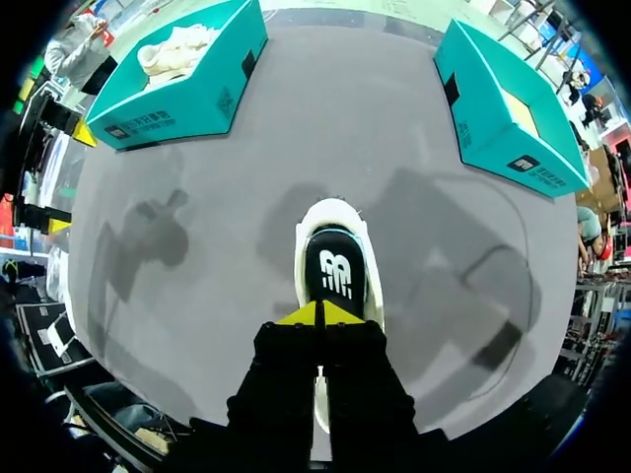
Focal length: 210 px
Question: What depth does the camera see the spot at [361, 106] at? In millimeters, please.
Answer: 302mm

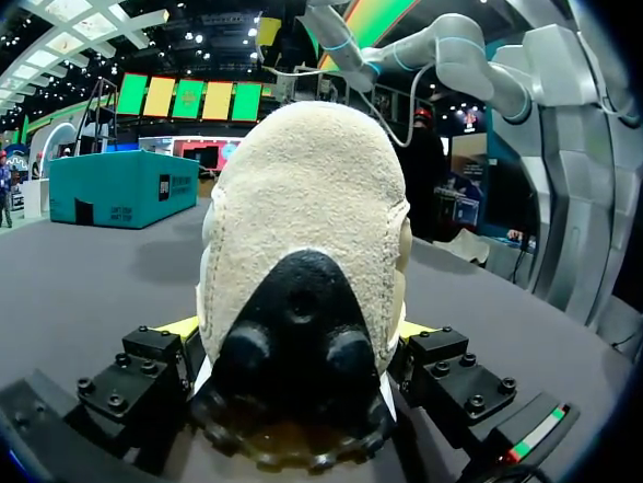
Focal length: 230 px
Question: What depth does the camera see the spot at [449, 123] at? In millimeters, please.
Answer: 4535mm

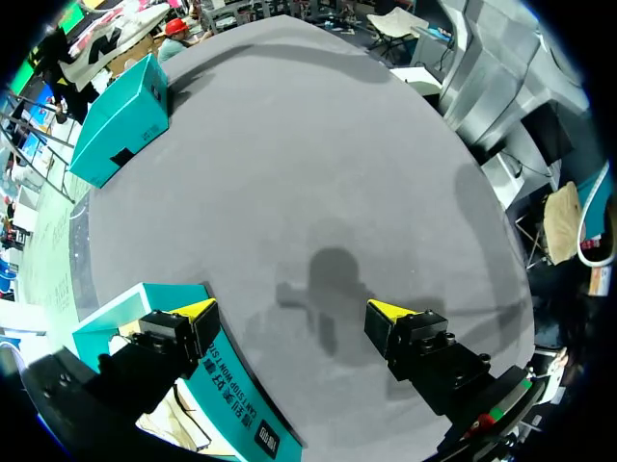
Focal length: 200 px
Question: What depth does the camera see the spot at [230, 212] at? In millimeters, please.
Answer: 322mm

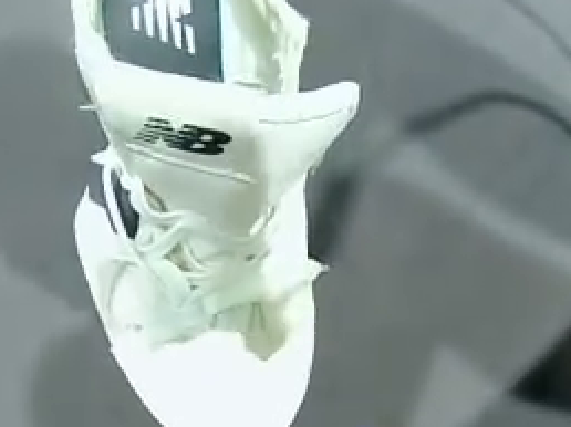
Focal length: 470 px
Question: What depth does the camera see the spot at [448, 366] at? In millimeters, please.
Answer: 285mm

